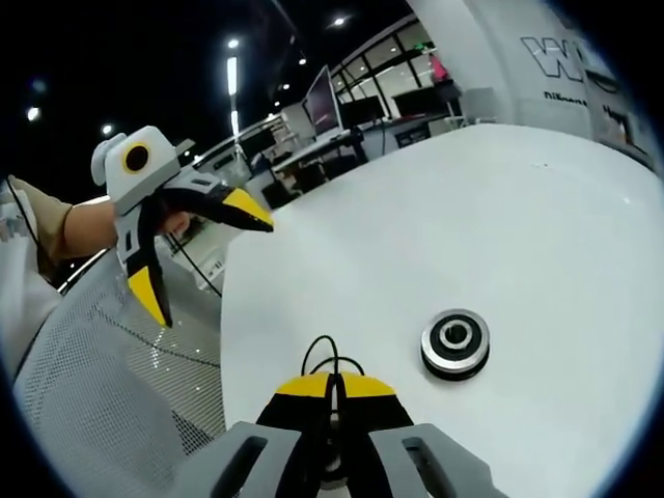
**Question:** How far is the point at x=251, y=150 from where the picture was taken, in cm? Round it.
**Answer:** 275 cm from the camera.

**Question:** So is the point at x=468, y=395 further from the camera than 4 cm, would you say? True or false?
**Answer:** True

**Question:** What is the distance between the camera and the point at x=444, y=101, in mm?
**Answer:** Roughly 1537 mm.

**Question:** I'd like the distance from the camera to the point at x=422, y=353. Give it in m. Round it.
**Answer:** Somewhere near 0.11 m.

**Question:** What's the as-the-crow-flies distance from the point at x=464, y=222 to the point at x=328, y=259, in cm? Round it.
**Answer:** I'd say 17 cm.

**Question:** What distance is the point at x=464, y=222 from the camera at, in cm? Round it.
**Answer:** The point at x=464, y=222 sits about 21 cm away.

